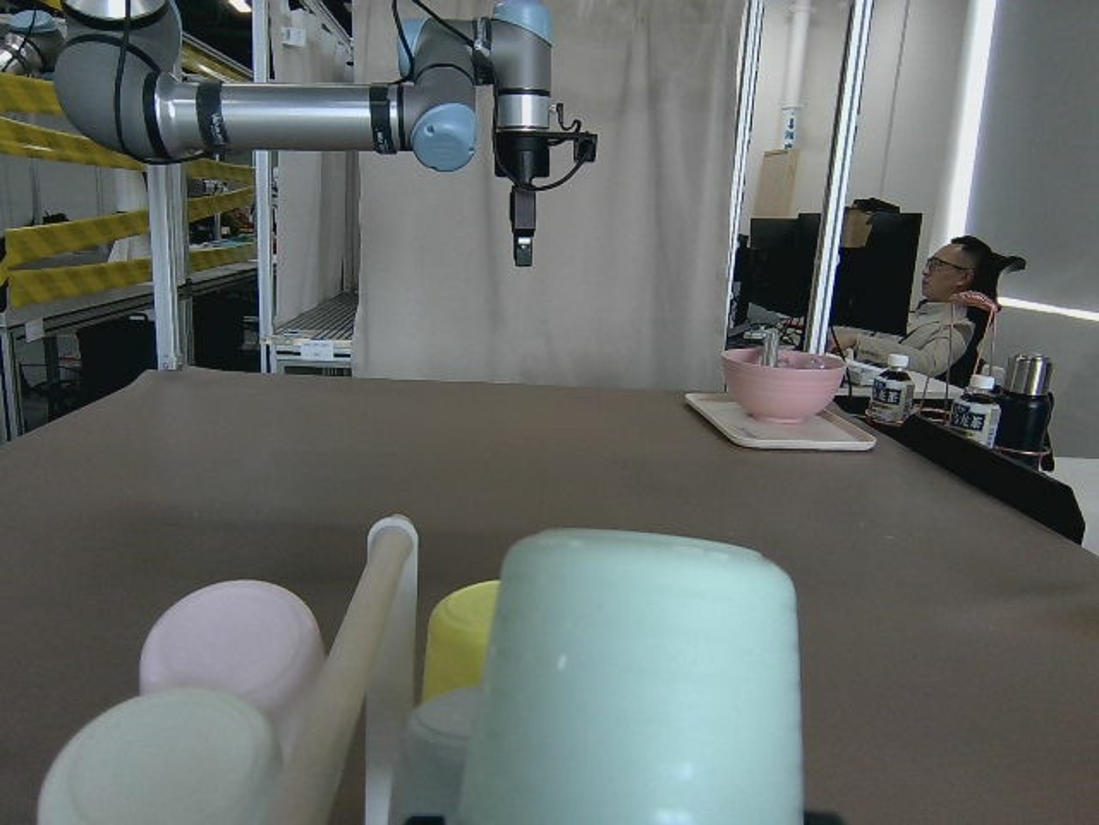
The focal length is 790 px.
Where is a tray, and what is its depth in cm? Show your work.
Position in the image: (830, 430)
Endpoints: (704, 416), (874, 438)
Apparent size = sqrt((874 - 704)**2 + (438 - 416)**2) = 171 px
Real size ~ 25.0 cm
Depth = focal length * real size / apparent size = 790 * 25.0 / 171 = 115.5 cm
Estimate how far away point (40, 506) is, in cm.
77.2
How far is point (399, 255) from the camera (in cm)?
198.3
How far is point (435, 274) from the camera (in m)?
1.993
